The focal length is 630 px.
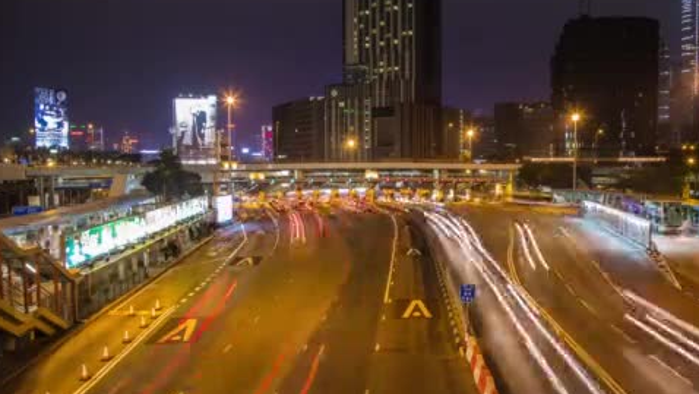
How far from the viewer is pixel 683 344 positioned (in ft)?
80.7

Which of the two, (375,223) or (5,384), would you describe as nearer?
(5,384)

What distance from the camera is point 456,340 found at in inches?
1000

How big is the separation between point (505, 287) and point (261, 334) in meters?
15.2

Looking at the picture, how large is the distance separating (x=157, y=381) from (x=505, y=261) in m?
28.5

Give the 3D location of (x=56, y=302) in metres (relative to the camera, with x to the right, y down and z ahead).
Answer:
(-12.53, 4.50, 26.69)

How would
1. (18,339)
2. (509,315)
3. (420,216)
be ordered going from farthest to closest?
(420,216), (509,315), (18,339)

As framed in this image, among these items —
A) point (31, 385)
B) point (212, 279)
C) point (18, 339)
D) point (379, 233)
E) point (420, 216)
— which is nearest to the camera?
point (31, 385)

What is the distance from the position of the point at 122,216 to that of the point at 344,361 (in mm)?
22441

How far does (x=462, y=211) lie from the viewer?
3085 inches

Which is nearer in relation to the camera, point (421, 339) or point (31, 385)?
point (31, 385)

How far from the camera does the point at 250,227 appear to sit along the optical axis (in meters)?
67.0

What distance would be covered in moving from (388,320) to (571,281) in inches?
539

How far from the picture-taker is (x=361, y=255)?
156ft

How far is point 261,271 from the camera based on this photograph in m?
41.6

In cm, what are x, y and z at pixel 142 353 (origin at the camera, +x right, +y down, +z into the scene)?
(-793, 600, 2403)

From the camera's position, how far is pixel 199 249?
52.0 m

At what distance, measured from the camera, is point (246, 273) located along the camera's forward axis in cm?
4117

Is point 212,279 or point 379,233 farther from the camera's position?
point 379,233

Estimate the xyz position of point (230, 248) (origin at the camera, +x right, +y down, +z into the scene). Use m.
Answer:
(-10.00, 4.29, 52.46)

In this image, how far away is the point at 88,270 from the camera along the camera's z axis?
31.3m

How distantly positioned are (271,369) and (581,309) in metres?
16.1

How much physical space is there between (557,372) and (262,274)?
23.0 metres
